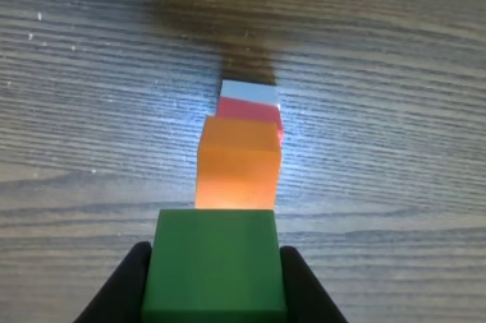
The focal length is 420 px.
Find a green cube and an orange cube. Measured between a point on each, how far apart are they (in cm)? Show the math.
Green cube: pixel (215, 294), depth: about 8.1 cm
Orange cube: pixel (238, 152), depth: about 13.2 cm
Difference across the image: about 2.7 cm
Depth difference = 13.2 - 8.1 = 5.1 cm
Straight-line distance = sqrt(difference across the image^2 + depth difference^2) = sqrt(2.7^2 + 5.1^2) = 5.8 cm
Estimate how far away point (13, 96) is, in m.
0.21
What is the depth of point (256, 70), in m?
0.20
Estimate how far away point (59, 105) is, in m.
0.21
